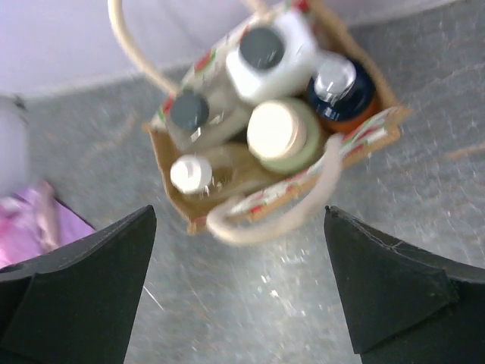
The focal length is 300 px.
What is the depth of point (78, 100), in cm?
58.7
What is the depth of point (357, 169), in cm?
36.9
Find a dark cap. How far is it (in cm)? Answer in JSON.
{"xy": [261, 47], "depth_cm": 23.1}
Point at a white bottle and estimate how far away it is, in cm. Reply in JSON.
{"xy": [270, 67], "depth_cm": 23.5}
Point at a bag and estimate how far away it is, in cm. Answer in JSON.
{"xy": [380, 132], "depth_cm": 20.7}
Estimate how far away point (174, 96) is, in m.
0.288
